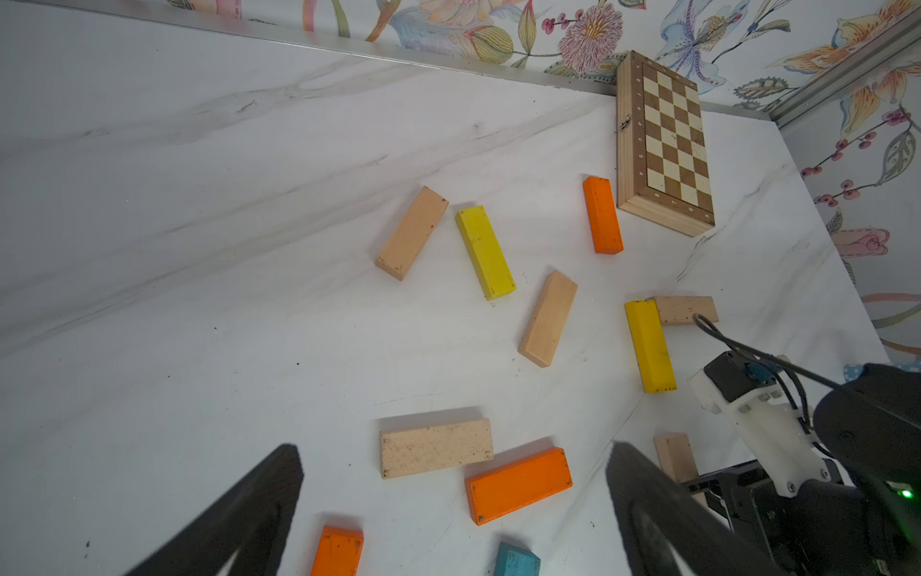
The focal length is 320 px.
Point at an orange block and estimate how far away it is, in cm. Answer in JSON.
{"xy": [517, 484], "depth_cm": 25.9}
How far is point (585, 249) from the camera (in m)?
0.370
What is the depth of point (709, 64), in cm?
51.8
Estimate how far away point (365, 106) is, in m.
0.344
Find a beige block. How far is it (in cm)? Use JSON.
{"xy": [436, 446], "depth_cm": 25.1}
